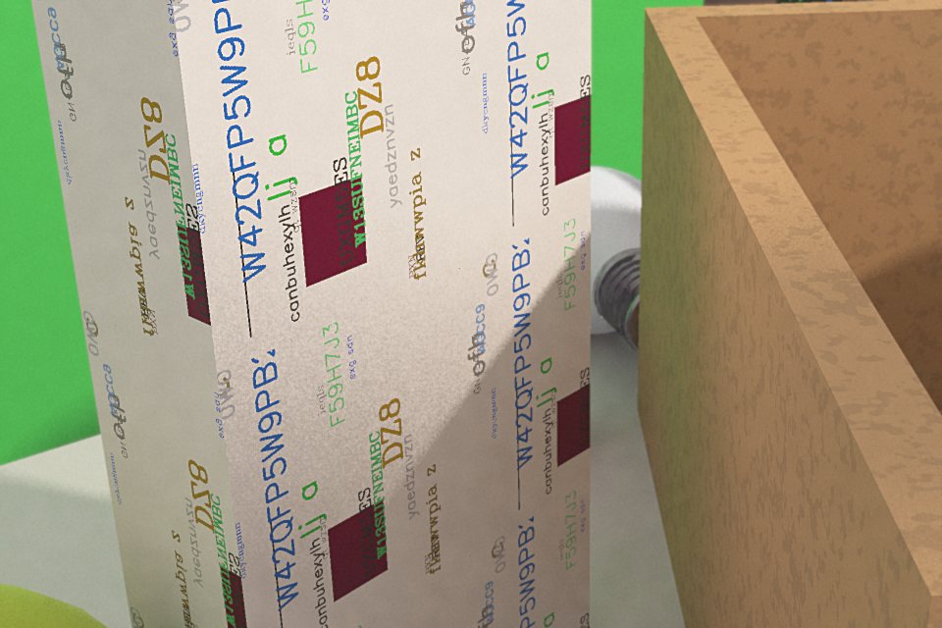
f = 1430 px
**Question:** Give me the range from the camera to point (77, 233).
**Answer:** Around 24 cm.

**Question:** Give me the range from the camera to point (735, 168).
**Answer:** Around 26 cm.

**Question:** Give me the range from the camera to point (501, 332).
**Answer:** Around 27 cm.

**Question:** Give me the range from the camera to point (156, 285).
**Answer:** Around 23 cm.

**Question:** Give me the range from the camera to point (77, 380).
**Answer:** Around 72 cm.

